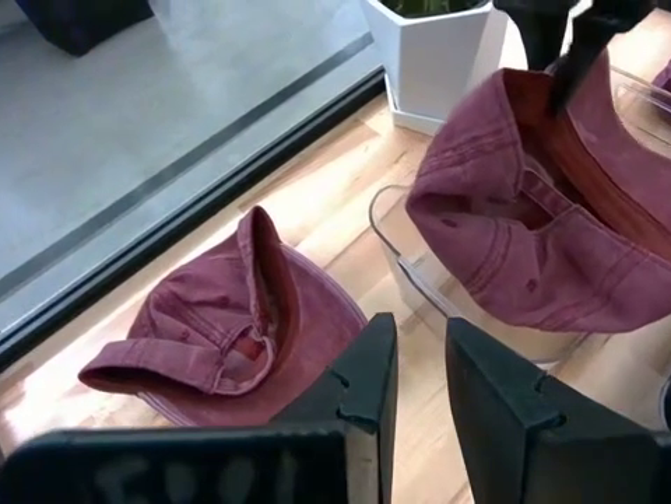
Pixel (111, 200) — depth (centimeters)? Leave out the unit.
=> 184.6
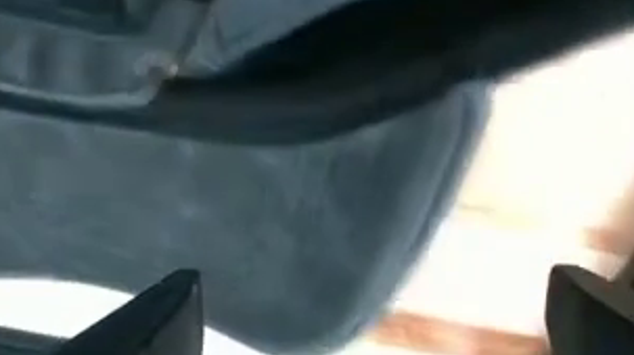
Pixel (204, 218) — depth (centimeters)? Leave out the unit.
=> 19.0
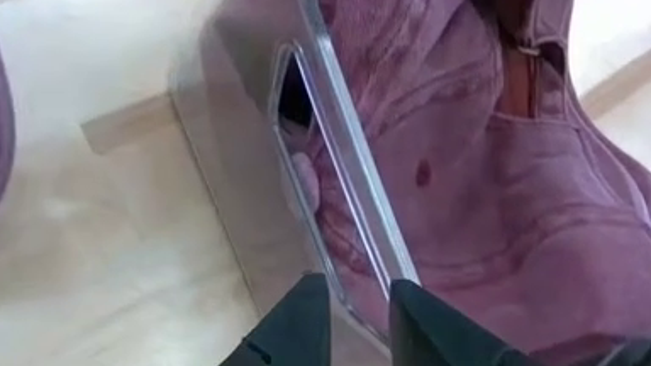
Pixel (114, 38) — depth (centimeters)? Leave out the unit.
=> 19.3
